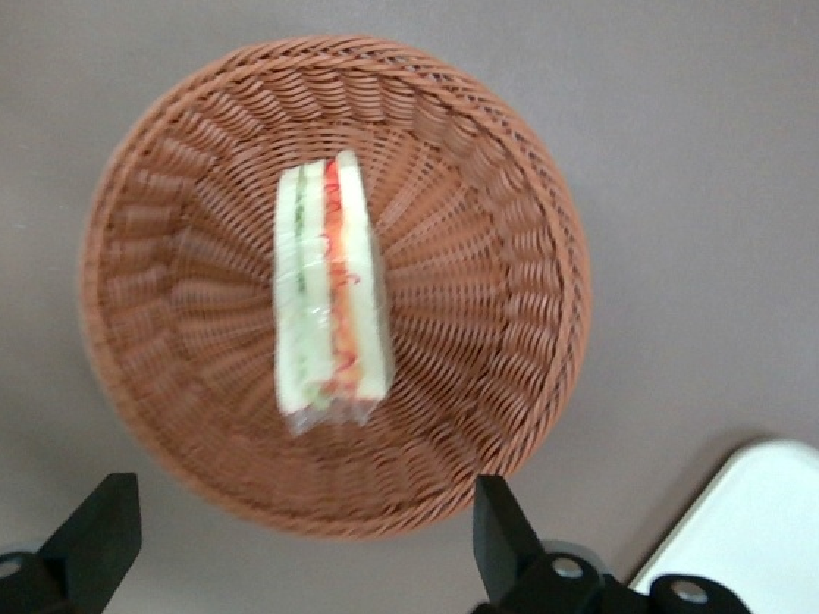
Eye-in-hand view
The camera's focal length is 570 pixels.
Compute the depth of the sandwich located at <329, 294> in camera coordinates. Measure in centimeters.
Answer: I'd say 27.6 centimeters.
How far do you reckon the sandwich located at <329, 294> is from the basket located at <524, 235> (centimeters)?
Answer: It's about 12.6 centimeters.
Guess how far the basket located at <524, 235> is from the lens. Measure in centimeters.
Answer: 32.7 centimeters from the camera.
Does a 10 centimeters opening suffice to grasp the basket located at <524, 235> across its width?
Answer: No
